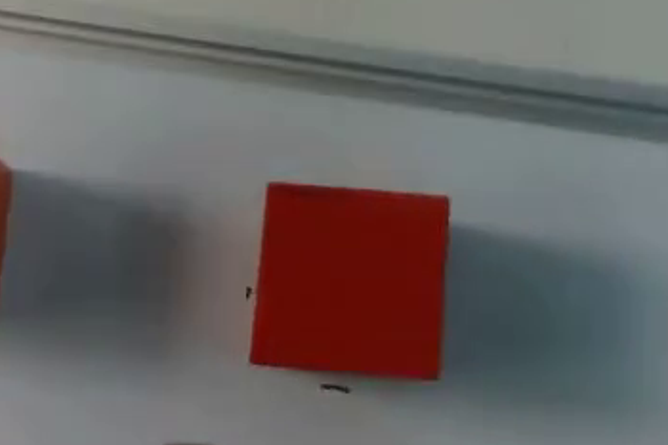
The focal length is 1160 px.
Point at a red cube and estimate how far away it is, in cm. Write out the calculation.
Location: (352, 258)
Endpoints: (259, 273), (444, 288)
Size in pixels = √((444 - 259)² + (288 - 273)²) = 186 px
Physical size ≈ 5.0 cm
Distance from the camera = focal length × physical size / size in pixels = 1160 × 5.0 / 186 = 31.2 cm
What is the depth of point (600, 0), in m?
0.38
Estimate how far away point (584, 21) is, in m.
0.38
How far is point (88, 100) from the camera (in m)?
0.38
